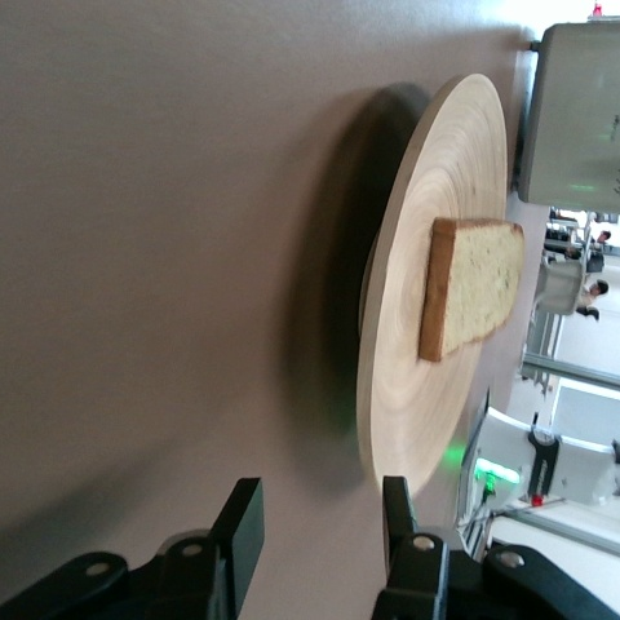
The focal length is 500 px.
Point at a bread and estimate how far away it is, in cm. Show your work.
Position in the image: (475, 255)
Opposite edges: (466, 342), (480, 219)
Apparent span = √((480 − 466)² + (342 − 219)²) = 124 px
Actual span ≈ 10.2 cm
Distance from the camera = focal length × actual span / apparent span = 500 × 10.2 / 124 = 41.1 cm
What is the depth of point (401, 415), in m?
0.36
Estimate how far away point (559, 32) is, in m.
0.64
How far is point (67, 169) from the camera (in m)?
0.13
